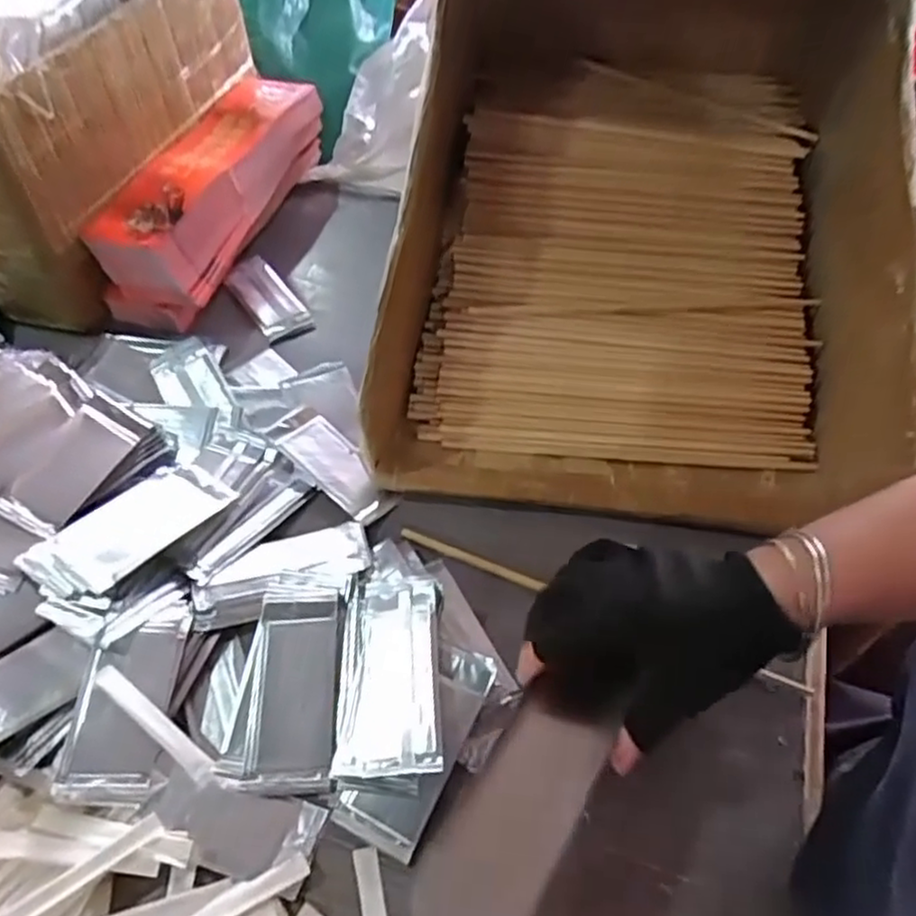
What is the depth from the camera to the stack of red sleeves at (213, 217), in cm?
74.3
